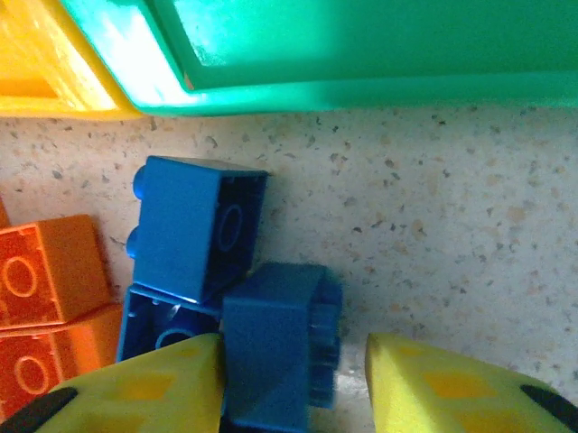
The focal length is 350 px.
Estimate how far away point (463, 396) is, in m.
0.06
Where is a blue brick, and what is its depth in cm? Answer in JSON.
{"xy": [157, 319], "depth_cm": 9.8}
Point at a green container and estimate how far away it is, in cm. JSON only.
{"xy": [209, 58], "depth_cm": 6.4}
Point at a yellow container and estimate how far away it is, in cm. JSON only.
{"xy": [52, 76], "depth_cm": 7.3}
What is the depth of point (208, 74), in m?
0.07
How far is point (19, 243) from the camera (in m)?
0.11
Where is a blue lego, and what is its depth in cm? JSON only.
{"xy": [280, 315], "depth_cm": 7.7}
